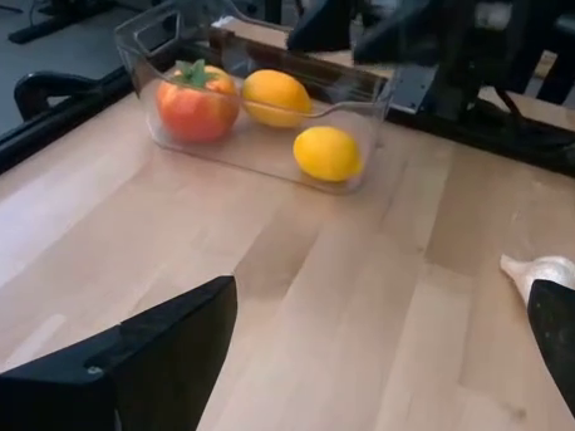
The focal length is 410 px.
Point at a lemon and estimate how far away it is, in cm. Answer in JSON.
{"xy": [327, 152], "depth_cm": 37.6}
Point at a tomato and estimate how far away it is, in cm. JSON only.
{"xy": [196, 103], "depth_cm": 38.1}
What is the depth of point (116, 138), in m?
0.416
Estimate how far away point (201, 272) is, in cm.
31.7
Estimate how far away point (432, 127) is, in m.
0.488
